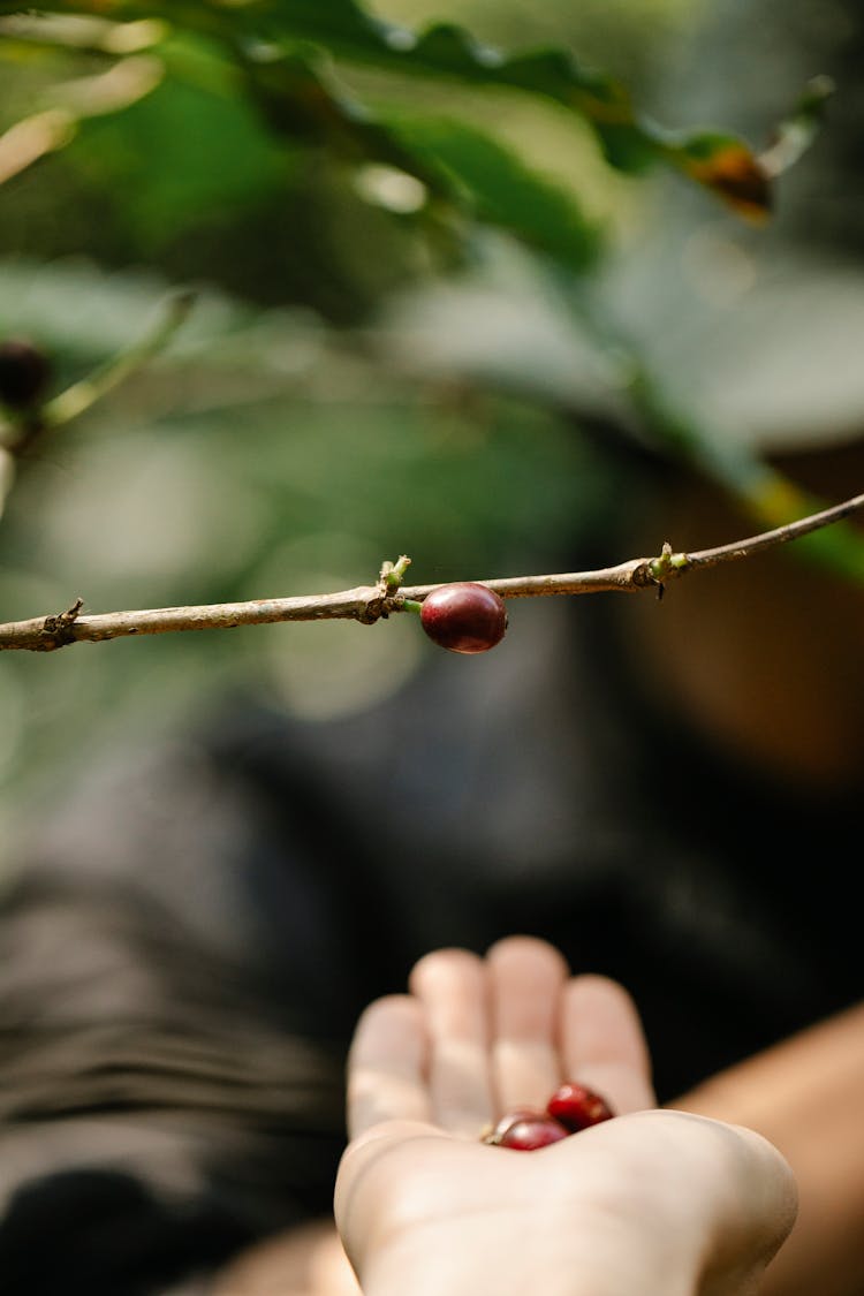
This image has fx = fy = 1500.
Point (568, 1112) is farther from the camera than the dark red coffee cherry at (464, 618) by 9.0 cm.
Point (28, 398) is farther from the camera than point (462, 611) by 7.5 cm.
